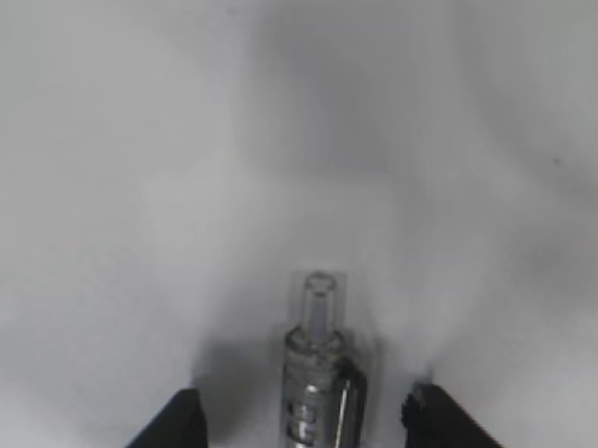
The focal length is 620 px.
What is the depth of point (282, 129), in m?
0.099
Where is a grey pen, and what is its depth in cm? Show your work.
Pixel: (313, 432)
Opposite edges: (279, 434), (359, 439)
Size in the image = sqrt((359 - 279)^2 + (439 - 434)^2) = 80 px
True size: about 1.5 cm
Depth = focal length * true size / size in the image = 620 * 1.5 / 80 = 11.6 cm
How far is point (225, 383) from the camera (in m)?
0.120
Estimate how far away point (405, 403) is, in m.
0.117
